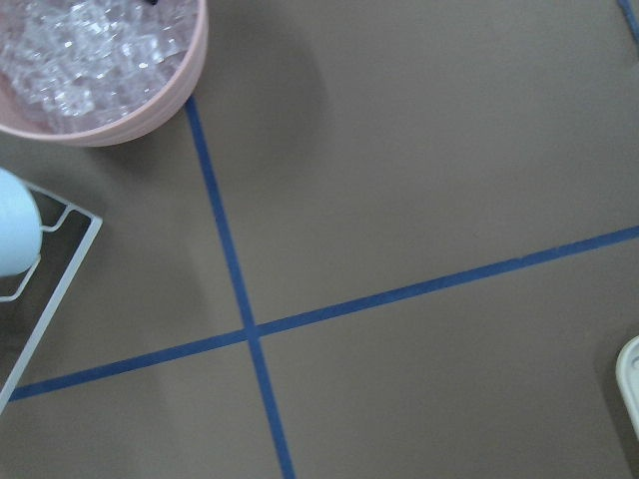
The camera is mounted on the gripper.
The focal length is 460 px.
From where this photo was taken, how far away is pixel (282, 153) (centimeters)? No need to be exact. Reply in plain English.
40 cm, roughly.
If you stretched a string from pixel (84, 419) straight to pixel (86, 312), how long would it be (centimeters)? No need to be exact. Reply in plain English.
Around 9 cm.
How far into the scene is pixel (617, 455), counting from the camera (centimeters)? No need to be exact. Reply in plain English.
That's 37 cm.
